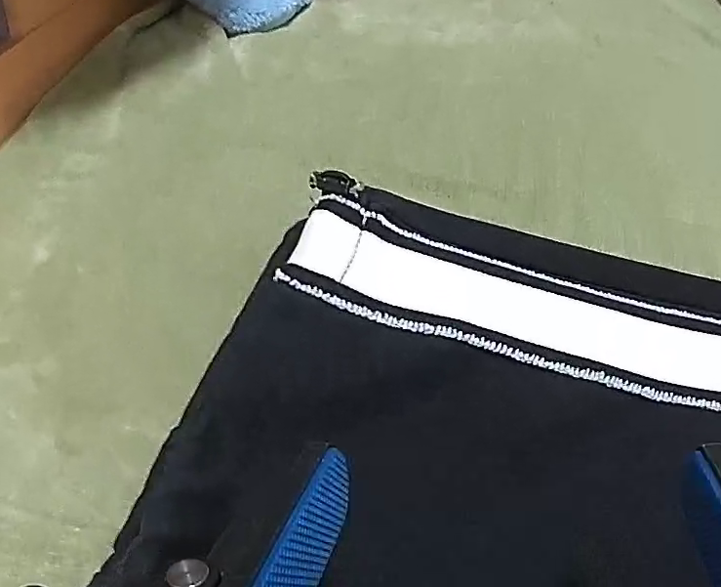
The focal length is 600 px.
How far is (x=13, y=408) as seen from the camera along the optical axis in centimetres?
23.1

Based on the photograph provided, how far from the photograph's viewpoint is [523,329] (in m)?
0.218

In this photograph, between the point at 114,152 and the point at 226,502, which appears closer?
the point at 226,502

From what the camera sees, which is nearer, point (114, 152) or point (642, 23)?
point (114, 152)

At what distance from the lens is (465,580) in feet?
0.535

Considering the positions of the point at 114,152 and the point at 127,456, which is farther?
the point at 114,152

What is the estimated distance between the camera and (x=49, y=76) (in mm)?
427

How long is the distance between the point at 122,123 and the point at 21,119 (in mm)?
107

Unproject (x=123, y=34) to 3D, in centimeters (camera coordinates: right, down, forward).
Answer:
(-22.2, -22.1, 47.0)

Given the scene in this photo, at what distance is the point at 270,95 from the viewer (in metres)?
0.400

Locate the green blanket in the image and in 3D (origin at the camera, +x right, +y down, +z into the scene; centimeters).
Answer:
(575, 109), at (14.0, -12.5, 37.3)

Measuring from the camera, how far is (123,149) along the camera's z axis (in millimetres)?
365

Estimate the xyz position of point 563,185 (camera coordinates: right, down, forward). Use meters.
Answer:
(0.111, -0.061, 0.317)

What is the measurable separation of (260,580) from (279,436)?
12.0cm

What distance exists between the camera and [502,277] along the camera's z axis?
0.763ft

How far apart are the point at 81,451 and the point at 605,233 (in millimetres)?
267

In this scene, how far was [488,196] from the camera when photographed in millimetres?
314

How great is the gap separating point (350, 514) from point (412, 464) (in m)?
0.026
